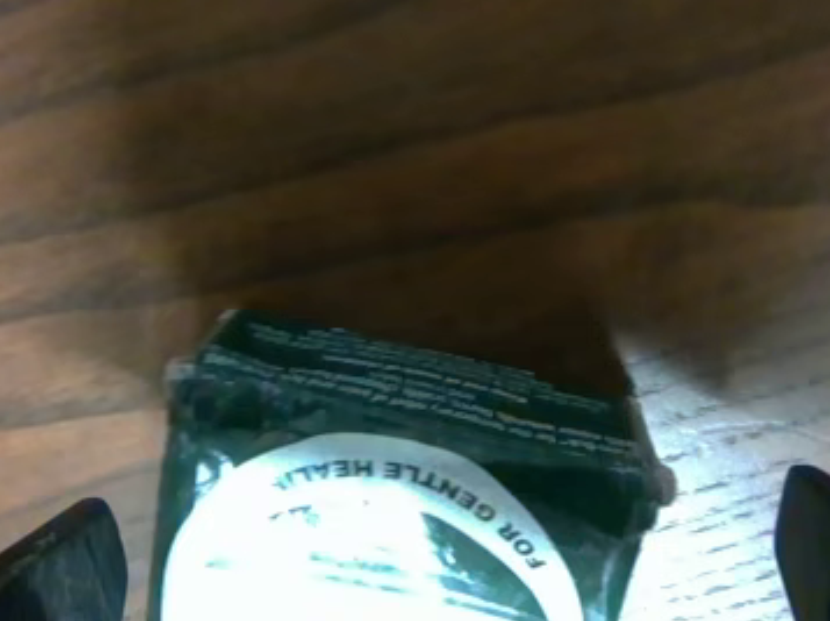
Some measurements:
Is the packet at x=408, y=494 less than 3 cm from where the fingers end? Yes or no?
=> Yes
